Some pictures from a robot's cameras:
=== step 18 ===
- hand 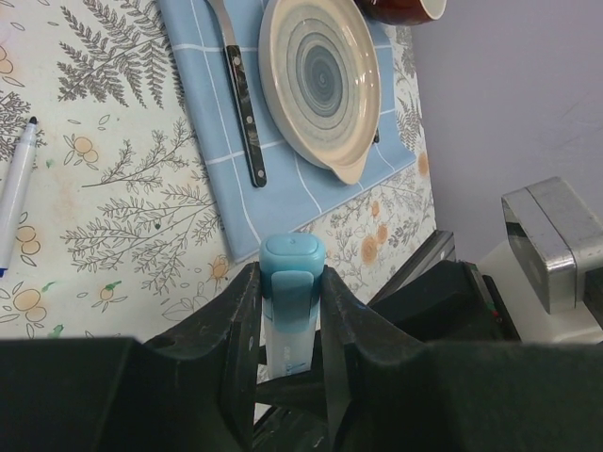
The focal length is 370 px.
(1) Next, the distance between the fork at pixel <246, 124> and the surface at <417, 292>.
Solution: 7.7 inches.
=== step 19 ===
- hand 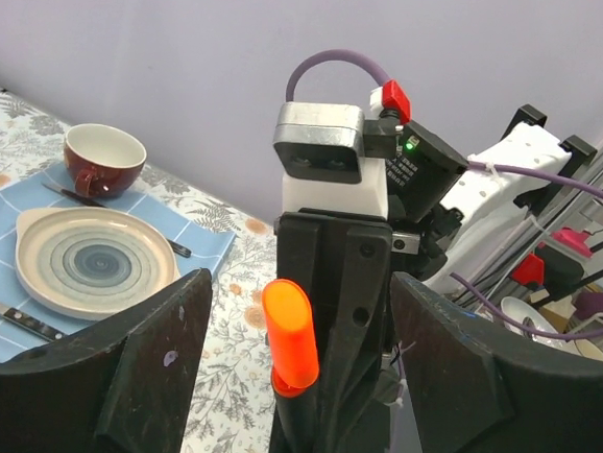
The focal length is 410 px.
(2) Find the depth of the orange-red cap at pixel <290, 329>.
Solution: 5.2 inches.
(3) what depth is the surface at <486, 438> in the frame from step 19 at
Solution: 2.7 inches.
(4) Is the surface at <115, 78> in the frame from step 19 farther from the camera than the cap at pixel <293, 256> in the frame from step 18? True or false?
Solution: True.
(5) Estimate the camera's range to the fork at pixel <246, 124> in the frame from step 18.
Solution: 12.0 inches.
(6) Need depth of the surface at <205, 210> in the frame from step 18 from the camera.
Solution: 11.4 inches.
